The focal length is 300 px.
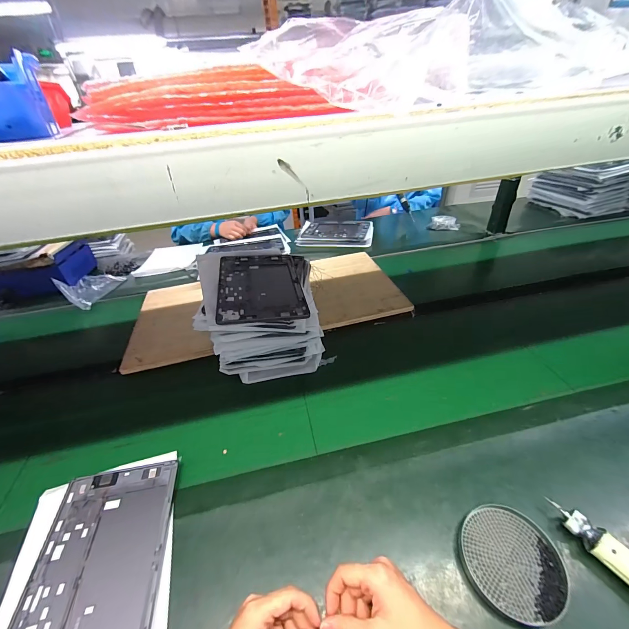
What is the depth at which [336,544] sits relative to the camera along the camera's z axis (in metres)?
0.397

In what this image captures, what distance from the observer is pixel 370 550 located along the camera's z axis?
389 mm

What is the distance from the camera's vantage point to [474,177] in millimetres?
253

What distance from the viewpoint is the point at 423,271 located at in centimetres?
130.8

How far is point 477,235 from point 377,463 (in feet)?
3.175

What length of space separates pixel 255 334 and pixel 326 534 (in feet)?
1.061

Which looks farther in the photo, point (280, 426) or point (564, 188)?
point (564, 188)

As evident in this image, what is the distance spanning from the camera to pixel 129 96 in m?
0.289

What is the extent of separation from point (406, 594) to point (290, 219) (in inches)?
102.81

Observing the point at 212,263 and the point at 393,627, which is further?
the point at 212,263

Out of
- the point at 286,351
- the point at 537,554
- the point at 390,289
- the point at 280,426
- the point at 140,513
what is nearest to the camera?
the point at 537,554

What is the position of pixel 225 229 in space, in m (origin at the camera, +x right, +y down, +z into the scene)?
(-0.371, -0.354, 1.238)

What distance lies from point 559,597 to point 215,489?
0.448 m

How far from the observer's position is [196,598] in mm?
360

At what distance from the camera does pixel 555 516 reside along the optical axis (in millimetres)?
398

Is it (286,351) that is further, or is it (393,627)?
(286,351)

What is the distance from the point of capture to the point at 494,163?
0.820ft

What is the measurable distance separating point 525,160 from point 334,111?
0.574 ft

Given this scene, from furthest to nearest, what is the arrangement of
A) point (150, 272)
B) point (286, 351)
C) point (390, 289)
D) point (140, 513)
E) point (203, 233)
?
point (203, 233) > point (150, 272) > point (390, 289) > point (286, 351) > point (140, 513)

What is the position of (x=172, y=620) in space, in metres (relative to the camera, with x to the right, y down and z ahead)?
(-0.166, 0.358, 0.346)

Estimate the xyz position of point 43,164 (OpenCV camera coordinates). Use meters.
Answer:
(-0.182, -0.101, 0.199)

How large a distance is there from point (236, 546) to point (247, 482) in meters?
0.078

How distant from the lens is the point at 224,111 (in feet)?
0.919
